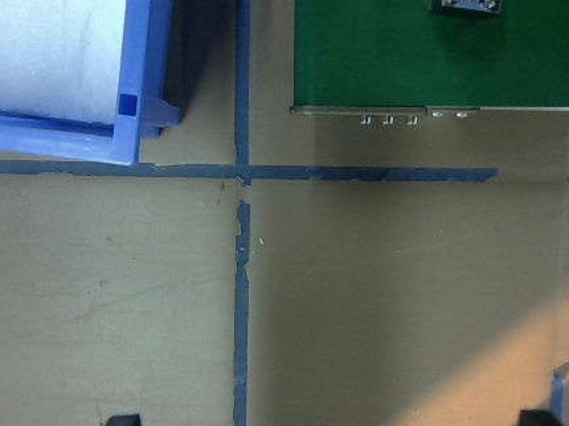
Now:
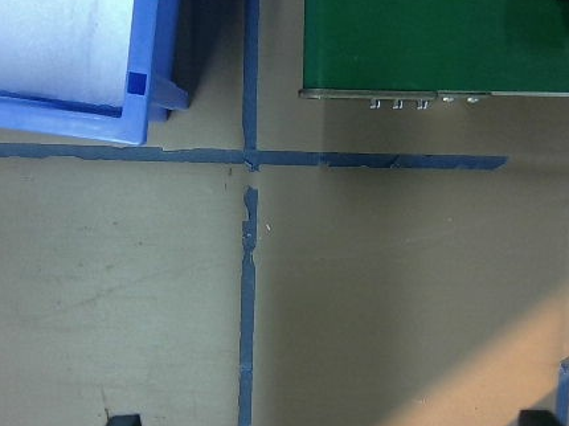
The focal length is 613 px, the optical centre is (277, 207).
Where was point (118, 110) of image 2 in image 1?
[110, 128]
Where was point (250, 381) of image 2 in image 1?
[245, 394]
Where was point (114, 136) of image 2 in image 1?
[105, 157]
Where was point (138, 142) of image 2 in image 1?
[129, 162]
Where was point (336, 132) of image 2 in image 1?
[328, 147]
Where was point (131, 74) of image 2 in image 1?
[122, 96]
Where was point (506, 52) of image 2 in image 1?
[493, 67]
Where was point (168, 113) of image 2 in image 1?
[160, 130]
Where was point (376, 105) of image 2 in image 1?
[366, 120]
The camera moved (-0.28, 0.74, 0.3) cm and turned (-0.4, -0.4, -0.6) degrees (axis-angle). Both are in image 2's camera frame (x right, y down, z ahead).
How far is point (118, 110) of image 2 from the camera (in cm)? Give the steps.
Match in image 1: (110, 128)
Lens distortion: small
Corrected for the turn = (110, 128) rotated by (0.4, 0.4, 0.6) degrees = (115, 122)
Disparity in y = 122 − 110 = 12 px
Pixels from centre = 122 − 207 = -85 px
Depth = (focal length × move down − pixels from centre × move ahead) ÷ disparity = (613 × 0.74 − (-85) × 0.3) ÷ 12 = (453.62 − (-25.5)) ÷ 12 = 479.12 ÷ 12 = 39.9 cm
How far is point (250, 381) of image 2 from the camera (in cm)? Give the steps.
Match in image 1: (245, 394)
Lens distortion: small
Corrected for the turn = (245, 394) rotated by (0.4, 0.4, 0.6) degrees = (247, 389)
Disparity in y = 389 − 381 = 8 px, too small to triangulate
Depth ≈ 46.0 cm
